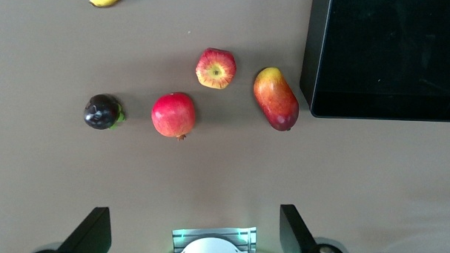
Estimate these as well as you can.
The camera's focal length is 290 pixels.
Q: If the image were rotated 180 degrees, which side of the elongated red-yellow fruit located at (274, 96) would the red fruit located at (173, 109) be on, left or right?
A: Right
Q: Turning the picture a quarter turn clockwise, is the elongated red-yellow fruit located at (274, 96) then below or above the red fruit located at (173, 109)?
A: Below
